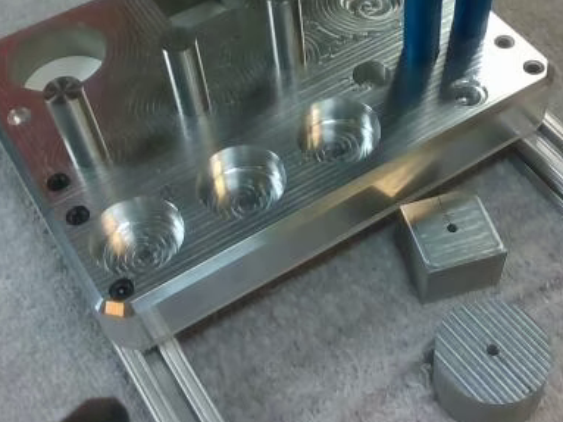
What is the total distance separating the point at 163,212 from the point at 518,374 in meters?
0.168

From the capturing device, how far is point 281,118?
1.399 feet

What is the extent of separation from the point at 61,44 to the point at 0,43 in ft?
0.098

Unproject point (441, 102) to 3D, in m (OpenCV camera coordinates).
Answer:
(0.077, -0.052, 0.424)

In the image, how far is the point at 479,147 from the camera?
43.8 cm

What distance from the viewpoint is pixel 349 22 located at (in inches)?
18.14

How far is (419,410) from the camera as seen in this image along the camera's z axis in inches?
15.59

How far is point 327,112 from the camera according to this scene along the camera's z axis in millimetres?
428

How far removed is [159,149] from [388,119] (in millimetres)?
109

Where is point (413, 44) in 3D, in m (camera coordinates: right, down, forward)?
(0.065, -0.081, 0.432)

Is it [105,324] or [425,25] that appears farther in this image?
[425,25]

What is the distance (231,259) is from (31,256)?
0.127 m

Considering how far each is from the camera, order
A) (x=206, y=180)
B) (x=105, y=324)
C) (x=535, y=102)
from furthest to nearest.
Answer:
(x=535, y=102) > (x=206, y=180) > (x=105, y=324)

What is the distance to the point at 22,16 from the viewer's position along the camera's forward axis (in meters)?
0.568

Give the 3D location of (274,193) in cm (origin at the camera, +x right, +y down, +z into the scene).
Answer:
(-0.3, -0.8, 40.4)

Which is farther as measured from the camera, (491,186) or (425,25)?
(491,186)

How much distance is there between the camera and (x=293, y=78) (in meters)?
0.440

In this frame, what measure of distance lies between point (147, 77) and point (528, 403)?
23.7 centimetres

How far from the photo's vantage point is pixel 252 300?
43.6 cm

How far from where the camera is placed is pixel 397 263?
441mm

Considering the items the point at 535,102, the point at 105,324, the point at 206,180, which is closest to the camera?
the point at 105,324

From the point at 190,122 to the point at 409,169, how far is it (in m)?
0.107
